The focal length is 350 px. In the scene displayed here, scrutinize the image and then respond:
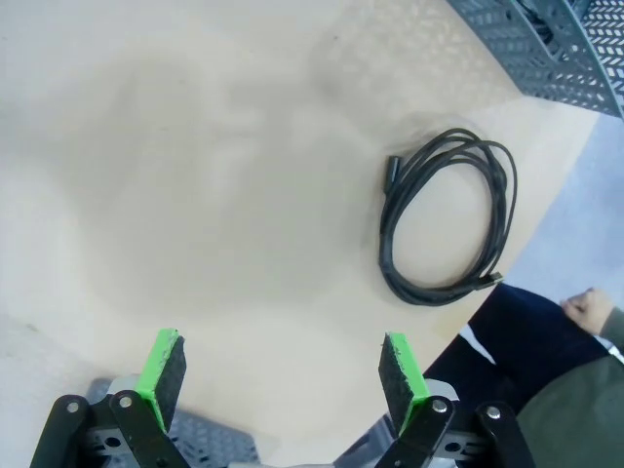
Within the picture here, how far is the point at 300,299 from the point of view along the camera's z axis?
1.026 feet

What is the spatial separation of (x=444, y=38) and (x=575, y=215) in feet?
6.05

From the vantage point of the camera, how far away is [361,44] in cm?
24.7

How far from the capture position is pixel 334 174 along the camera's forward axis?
28.0cm

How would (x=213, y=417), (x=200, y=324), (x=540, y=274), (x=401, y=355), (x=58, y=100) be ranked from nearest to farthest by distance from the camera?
(x=401, y=355)
(x=58, y=100)
(x=200, y=324)
(x=213, y=417)
(x=540, y=274)

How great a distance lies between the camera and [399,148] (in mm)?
285

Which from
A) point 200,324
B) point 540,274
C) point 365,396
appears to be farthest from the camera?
point 540,274

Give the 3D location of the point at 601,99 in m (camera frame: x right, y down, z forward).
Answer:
(0.228, -0.112, 0.194)

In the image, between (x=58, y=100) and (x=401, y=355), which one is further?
(x=58, y=100)

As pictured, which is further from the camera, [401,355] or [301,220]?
[301,220]

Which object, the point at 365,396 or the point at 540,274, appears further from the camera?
the point at 540,274

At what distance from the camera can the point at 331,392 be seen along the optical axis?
364 millimetres

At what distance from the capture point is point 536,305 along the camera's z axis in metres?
0.63

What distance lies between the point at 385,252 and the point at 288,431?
0.801ft

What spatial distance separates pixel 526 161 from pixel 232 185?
0.971 ft

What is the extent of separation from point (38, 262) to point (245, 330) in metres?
0.20

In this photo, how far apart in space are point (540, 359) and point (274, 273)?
54.2cm

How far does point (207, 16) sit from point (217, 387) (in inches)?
13.05

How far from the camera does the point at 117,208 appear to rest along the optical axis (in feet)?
0.81

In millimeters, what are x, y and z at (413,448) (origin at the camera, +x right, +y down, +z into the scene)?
(25, 50, 73)

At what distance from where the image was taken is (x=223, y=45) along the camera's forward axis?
8.85 inches

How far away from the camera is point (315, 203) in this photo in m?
0.28

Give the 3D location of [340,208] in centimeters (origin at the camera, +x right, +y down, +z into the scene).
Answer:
(2.4, -2.9, 29.1)
